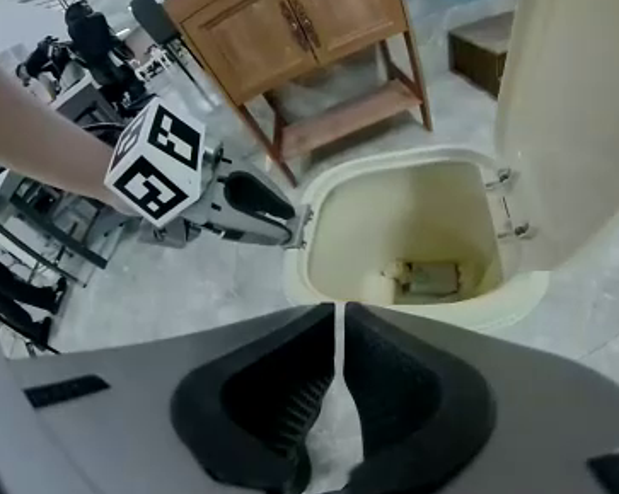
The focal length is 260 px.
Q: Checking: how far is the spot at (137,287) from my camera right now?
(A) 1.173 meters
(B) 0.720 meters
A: (A) 1.173 meters
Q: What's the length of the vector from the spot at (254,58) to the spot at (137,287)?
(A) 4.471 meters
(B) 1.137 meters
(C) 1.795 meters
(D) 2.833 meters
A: (B) 1.137 meters
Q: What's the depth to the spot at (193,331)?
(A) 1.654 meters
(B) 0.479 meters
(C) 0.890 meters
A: (C) 0.890 meters
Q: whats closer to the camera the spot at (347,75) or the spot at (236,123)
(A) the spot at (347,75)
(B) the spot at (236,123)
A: (A) the spot at (347,75)
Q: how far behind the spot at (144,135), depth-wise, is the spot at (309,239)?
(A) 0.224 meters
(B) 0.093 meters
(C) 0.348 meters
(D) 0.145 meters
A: (D) 0.145 meters
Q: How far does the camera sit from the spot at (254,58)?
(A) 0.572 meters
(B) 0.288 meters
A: (A) 0.572 meters
